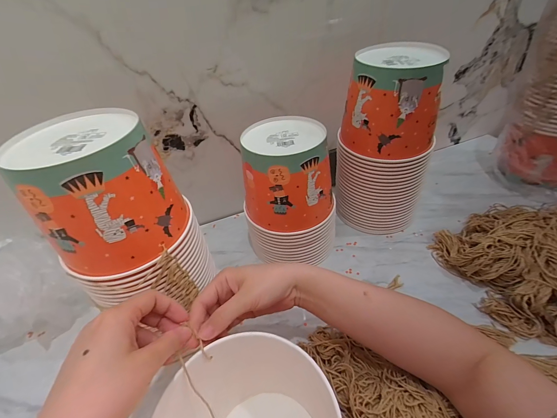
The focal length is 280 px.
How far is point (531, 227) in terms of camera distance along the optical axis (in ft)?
1.371

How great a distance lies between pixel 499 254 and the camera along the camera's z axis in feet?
1.355

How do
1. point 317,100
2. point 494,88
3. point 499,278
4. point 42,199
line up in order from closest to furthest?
point 42,199 < point 499,278 < point 317,100 < point 494,88

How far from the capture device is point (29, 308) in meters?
0.390

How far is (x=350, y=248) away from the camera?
52.9cm

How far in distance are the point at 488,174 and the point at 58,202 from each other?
80.2 cm

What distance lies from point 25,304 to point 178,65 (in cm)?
41.3

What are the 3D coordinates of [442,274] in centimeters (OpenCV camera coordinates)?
(27.8, 11.1, 46.8)

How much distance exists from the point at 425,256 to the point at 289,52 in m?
0.433

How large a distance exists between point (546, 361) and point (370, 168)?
34.0 centimetres

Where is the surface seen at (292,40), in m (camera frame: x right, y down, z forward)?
(0.024, -0.286, 0.469)

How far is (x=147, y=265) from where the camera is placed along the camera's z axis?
311mm

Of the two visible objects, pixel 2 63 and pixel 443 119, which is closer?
pixel 2 63

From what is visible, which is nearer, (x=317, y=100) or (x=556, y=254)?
(x=556, y=254)

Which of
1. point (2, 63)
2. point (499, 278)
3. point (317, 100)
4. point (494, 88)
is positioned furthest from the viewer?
point (494, 88)

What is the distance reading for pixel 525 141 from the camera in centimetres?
53.7

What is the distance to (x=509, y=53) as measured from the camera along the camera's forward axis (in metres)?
0.657

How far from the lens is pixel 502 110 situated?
2.415 ft

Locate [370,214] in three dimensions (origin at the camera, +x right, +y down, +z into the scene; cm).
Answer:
(17.7, 1.1, 52.8)

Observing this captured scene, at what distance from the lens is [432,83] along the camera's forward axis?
14.96 inches

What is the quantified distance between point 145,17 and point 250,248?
0.408 meters

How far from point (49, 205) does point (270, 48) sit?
393 millimetres

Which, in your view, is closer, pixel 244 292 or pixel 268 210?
pixel 244 292
